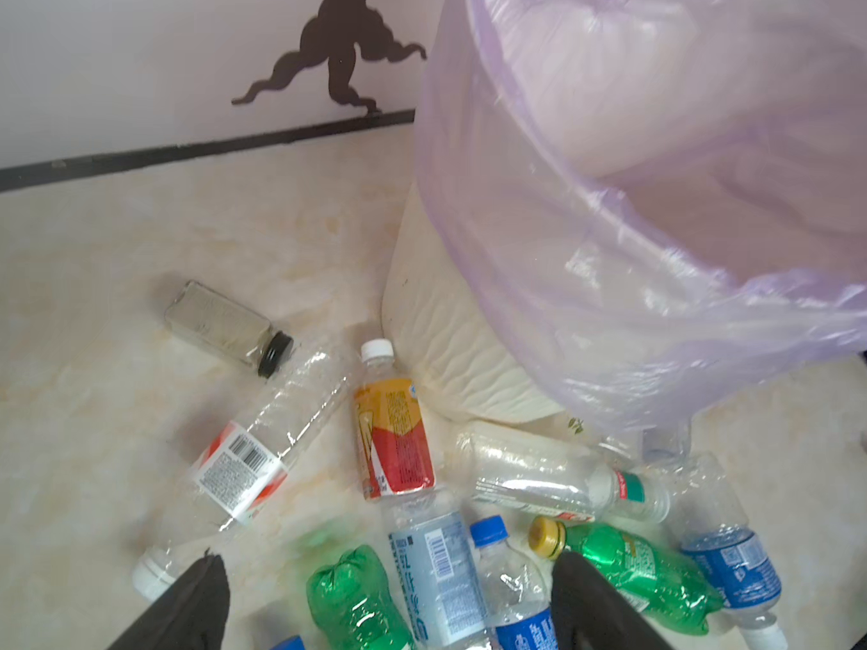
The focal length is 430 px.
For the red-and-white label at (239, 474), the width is 57 mm.
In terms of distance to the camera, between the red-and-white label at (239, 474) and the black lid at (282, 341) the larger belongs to the black lid.
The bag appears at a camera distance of 345 mm.
